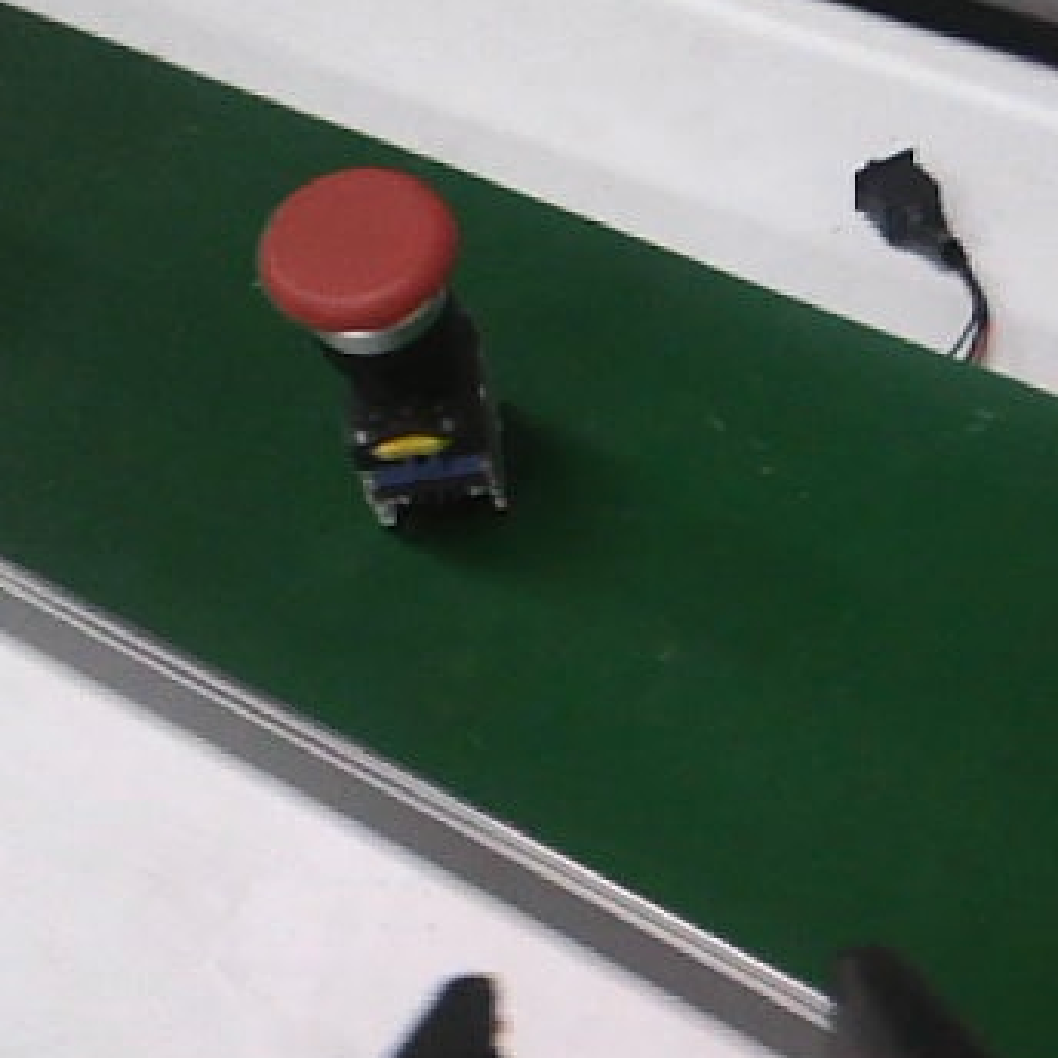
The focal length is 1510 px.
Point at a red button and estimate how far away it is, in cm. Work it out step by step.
Position in the image: (361, 247)
Endpoints: (259, 250), (456, 250)
Size in pixels = 456 - 259 = 197 px
True size ≈ 3.4 cm
Depth = focal length * true size / size in pixels = 1510 * 3.4 / 197 = 26.1 cm
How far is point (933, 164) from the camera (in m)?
0.462
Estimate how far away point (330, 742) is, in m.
0.322
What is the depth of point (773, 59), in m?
0.490
